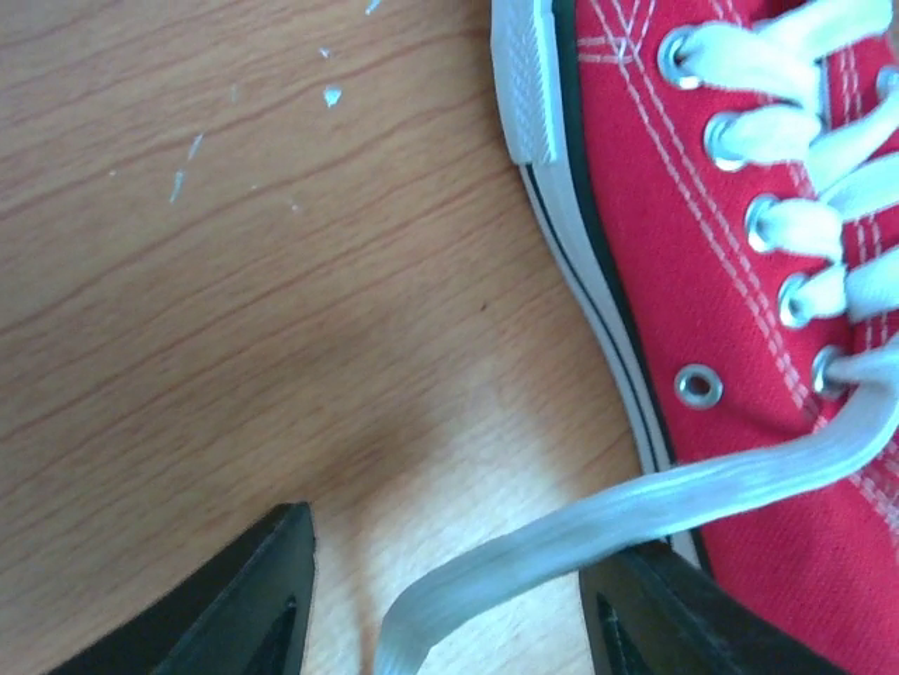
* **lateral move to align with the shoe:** right 1.8 in
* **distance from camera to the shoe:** 3.7 in
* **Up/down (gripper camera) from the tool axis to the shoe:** up
